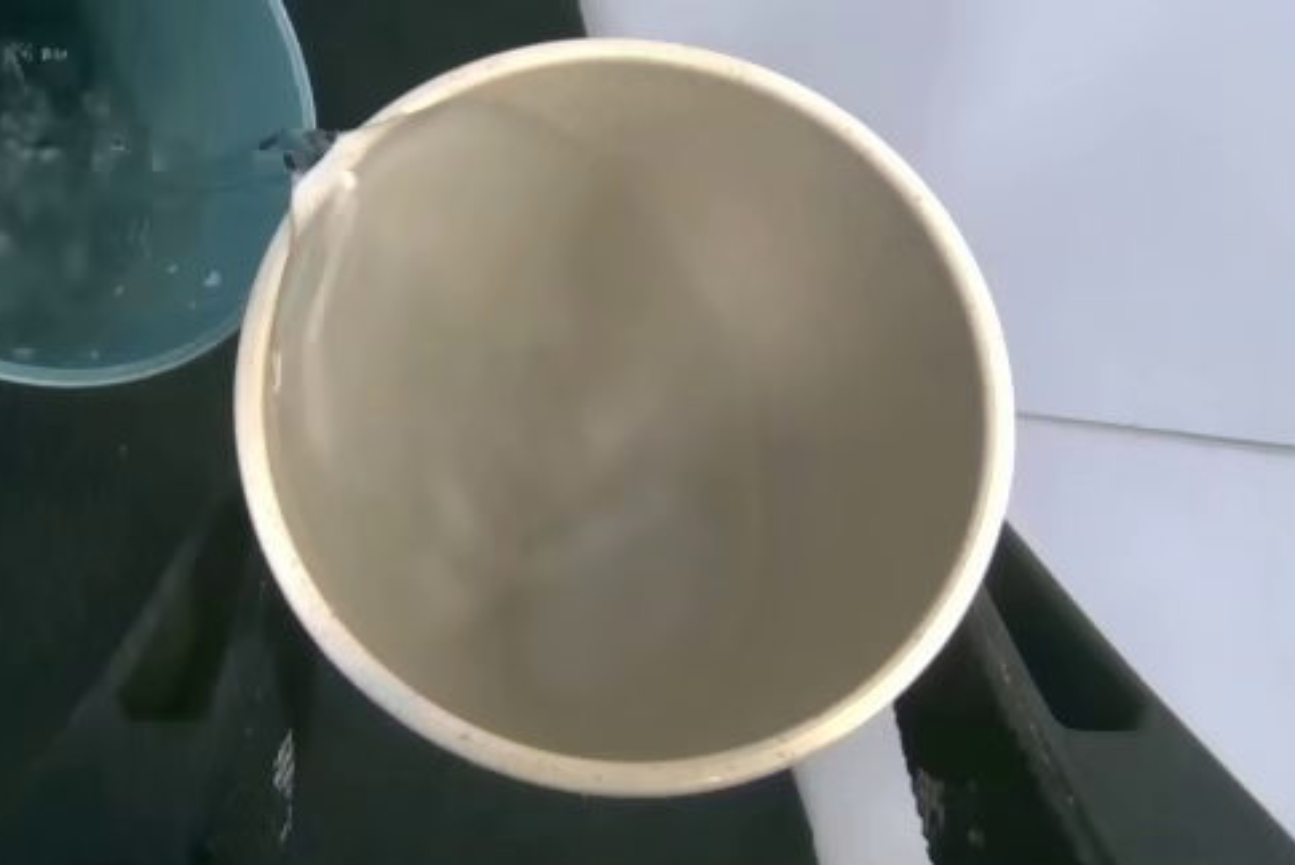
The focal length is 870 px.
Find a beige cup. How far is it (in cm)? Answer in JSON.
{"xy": [624, 392], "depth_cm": 12.2}
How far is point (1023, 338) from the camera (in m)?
0.307
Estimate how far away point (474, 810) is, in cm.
33.8
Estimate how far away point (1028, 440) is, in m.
0.327
